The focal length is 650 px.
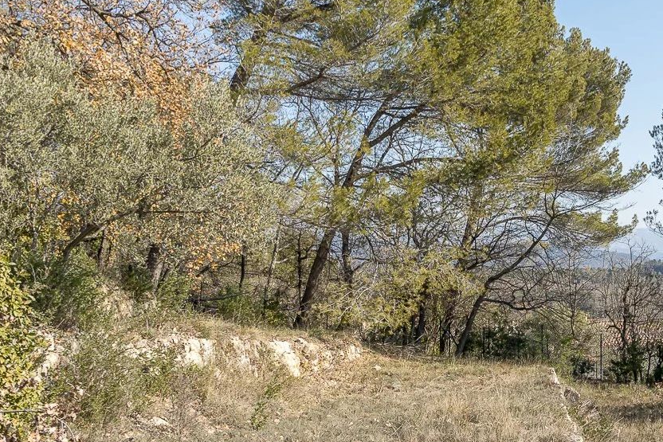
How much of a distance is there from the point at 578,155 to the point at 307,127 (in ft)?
23.8

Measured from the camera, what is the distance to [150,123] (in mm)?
9359

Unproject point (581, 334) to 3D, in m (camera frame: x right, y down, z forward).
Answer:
(9.11, 4.12, 22.11)

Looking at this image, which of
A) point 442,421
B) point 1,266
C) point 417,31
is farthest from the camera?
point 417,31

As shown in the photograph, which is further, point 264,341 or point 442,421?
point 264,341

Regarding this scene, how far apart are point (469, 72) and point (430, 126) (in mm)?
1609

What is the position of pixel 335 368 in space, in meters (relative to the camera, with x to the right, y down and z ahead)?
(0.20, 2.95, 13.18)

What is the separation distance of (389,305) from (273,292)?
220 inches

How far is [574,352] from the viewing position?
21.0 metres

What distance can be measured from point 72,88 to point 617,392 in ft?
44.0

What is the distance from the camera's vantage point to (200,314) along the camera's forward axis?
12859mm

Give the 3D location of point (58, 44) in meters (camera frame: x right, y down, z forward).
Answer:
(-3.56, -2.41, 9.87)

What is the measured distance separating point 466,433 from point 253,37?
8506 mm

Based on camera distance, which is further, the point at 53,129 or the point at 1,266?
the point at 53,129

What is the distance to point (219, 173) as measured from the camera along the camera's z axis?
966cm

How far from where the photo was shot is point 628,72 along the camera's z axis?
1710 cm

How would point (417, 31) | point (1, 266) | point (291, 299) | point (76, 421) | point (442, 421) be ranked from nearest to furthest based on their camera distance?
point (1, 266) → point (76, 421) → point (442, 421) → point (417, 31) → point (291, 299)

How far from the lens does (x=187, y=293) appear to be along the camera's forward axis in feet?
40.5

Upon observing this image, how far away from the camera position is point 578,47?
16859mm

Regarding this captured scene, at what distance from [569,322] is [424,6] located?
12634mm

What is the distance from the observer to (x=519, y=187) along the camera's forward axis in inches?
608

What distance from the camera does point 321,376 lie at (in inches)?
489

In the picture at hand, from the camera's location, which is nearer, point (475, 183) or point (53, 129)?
point (53, 129)
